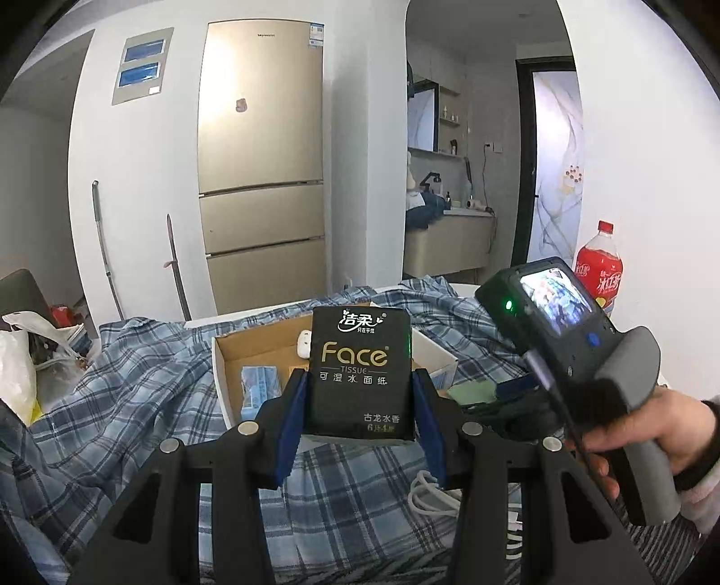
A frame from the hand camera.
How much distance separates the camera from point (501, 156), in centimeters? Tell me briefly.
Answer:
From the viewpoint of this photo, point (501, 156) is 171.9 cm away.
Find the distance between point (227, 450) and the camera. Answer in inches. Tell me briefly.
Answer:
Relative to the camera, point (227, 450) sits at a depth of 2.5 in.
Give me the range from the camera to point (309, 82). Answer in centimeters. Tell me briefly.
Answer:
The depth of point (309, 82) is 86.8 cm.
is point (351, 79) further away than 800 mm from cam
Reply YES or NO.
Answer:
YES
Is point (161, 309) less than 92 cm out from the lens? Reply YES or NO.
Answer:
NO
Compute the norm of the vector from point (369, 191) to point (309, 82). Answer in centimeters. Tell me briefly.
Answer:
Measured point to point, point (369, 191) and point (309, 82) are 61.7 cm apart.
